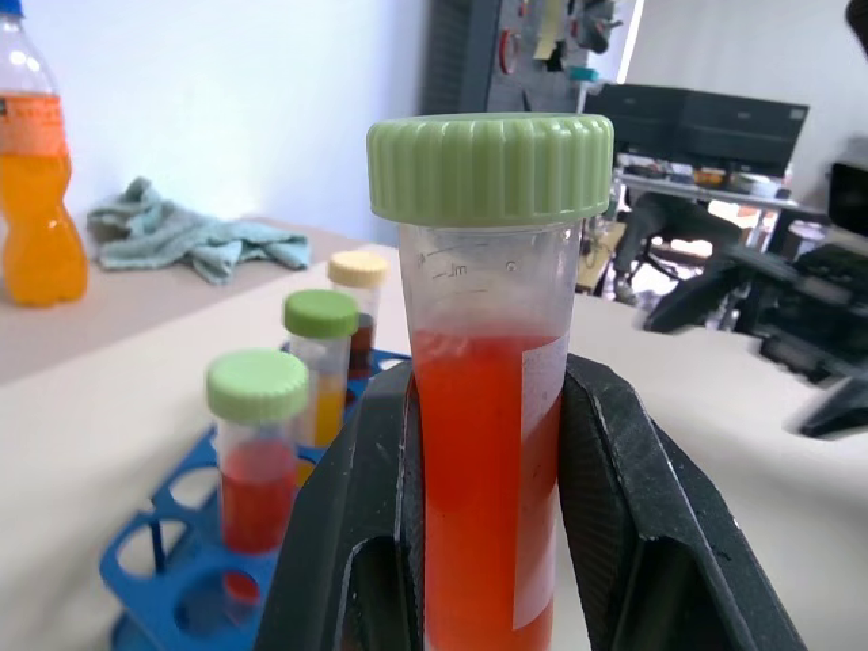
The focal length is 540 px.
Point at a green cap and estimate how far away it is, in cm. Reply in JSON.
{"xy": [486, 170], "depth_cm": 6.6}
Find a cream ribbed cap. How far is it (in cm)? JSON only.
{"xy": [362, 270], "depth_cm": 30.2}
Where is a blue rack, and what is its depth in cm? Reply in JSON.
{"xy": [179, 609], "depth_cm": 17.9}
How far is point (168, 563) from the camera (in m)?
0.221
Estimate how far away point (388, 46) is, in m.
1.002
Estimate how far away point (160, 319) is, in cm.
47.3
